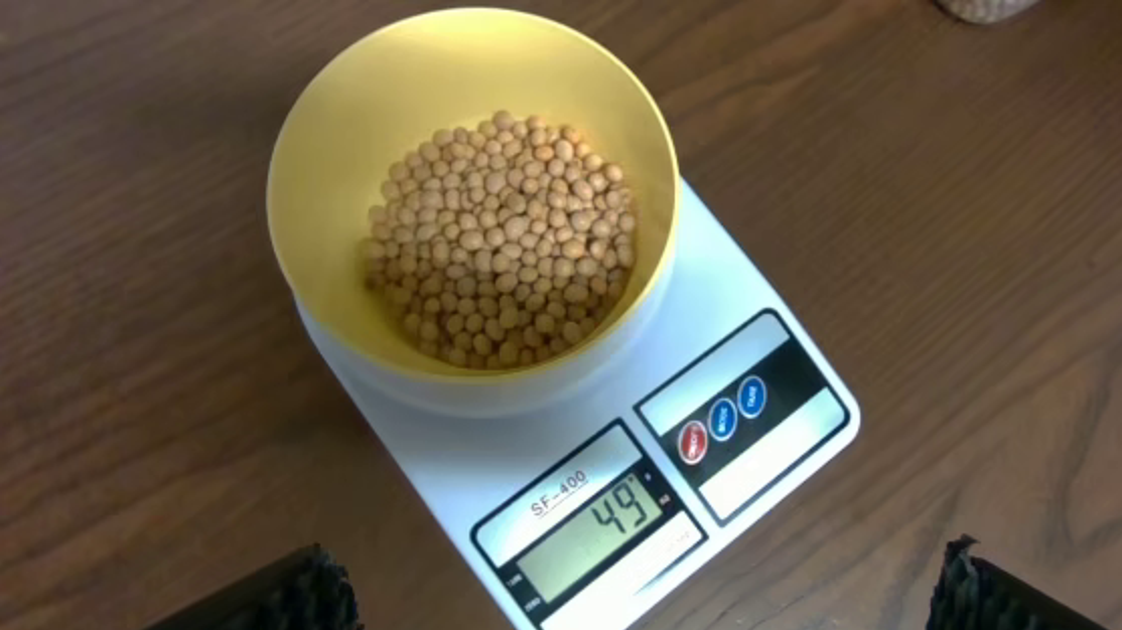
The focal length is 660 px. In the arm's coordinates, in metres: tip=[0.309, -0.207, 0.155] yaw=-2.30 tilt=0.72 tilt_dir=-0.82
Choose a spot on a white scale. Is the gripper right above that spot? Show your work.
White scale: at (663, 453)
Spot straight below the gripper: (612, 561)
Offset right in the picture ≈ 0.018 m
Offset up in the picture ≈ 0.039 m
Picture right, in the arm's axes = (cos(yaw), sin(yaw)) = (cos(-2.30), sin(-2.30)) = (-0.666, -0.746)
Picture up, in the arm's axes = (-sin(yaw), cos(yaw)) = (0.746, -0.666)
Move = offset right · picture right + offset up · picture up = 0.018 · (-0.666, -0.746) + 0.039 · (0.746, -0.666) = (0.017, -0.039) m
New position = tip + move = (0.309, -0.207) + (0.017, -0.039) = (0.326, -0.246) m
Length of the move = √(0.017² + (-0.039)²) = 0.043 m
Lined up (within 0.02 m)? 0.043 ≥ 0.02, so no
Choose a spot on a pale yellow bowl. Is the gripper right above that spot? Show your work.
Pale yellow bowl: at (472, 192)
Spot straight below the gripper: (612, 561)
Offset right in the picture ≈ -0.053 m
Offset up in the picture ≈ 0.123 m
Picture right, in the arm's axes = (cos(yaw), sin(yaw)) = (cos(-2.30), sin(-2.30)) = (-0.666, -0.746)
Picture up, in the arm's axes = (-sin(yaw), cos(yaw)) = (0.746, -0.666)
Move = offset right · picture right + offset up · picture up = -0.053 · (-0.666, -0.746) + 0.123 · (0.746, -0.666) = (0.127, -0.042) m
New position = tip + move = (0.309, -0.207) + (0.127, -0.042) = (0.436, -0.249) m
Length of the move = √(0.127² + (-0.042)²) = 0.134 m
Lined up (within 0.02 m)? 0.134 ≥ 0.02, so no
